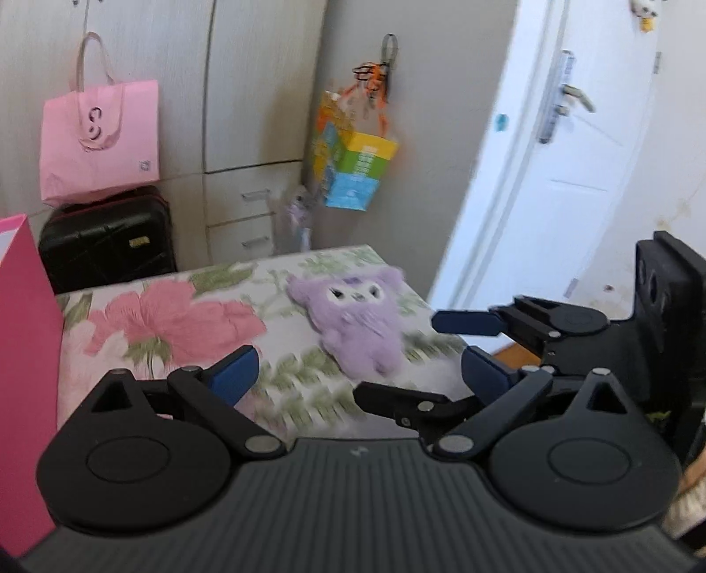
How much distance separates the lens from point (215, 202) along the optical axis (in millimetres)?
958

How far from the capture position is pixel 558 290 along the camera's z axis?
1.18 meters

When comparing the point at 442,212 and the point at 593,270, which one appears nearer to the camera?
the point at 442,212

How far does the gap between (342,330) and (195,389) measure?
0.568 ft

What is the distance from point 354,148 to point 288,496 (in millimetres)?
673

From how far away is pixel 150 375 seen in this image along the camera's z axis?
204mm

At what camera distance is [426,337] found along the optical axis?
298mm

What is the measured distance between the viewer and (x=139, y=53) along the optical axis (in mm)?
545

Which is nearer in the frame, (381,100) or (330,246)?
(381,100)

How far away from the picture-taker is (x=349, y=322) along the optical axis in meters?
0.25

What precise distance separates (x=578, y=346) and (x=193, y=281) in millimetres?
321

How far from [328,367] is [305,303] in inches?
2.53

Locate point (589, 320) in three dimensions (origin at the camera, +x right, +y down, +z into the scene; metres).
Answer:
(0.150, 0.031, 0.172)

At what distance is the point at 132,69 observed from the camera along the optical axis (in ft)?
1.83

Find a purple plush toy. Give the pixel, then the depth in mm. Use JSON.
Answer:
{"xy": [353, 318], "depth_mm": 255}

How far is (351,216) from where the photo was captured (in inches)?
35.97

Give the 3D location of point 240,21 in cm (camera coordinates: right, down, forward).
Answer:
(-31.5, -68.4, 65.9)

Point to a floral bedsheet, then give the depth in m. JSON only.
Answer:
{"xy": [177, 318], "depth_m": 0.256}

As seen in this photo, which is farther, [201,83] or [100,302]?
[201,83]

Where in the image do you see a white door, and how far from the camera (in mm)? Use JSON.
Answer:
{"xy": [552, 154], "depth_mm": 627}
